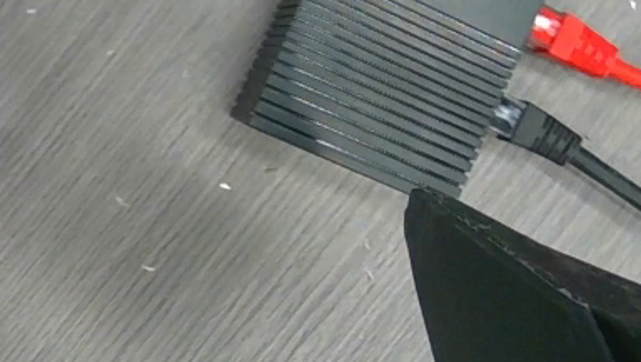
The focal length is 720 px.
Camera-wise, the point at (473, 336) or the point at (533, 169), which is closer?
The point at (473, 336) is nearer.
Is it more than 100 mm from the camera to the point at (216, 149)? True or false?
True
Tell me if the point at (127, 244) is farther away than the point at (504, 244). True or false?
True
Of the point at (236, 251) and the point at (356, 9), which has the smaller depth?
The point at (356, 9), it seems.
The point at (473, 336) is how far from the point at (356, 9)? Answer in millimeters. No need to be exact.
It comes to 104 mm.
